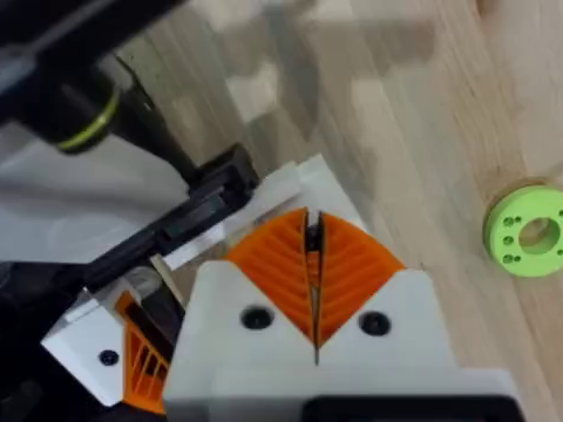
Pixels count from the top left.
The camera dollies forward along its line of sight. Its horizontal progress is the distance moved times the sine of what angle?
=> 21 degrees
